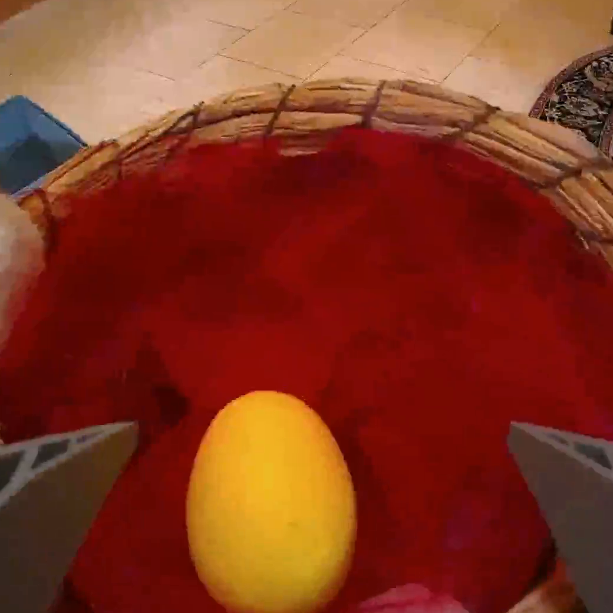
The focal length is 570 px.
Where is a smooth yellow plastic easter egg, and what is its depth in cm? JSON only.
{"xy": [270, 507], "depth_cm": 11.9}
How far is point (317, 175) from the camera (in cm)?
20.0
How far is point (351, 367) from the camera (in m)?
0.16
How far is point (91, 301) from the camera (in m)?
0.17
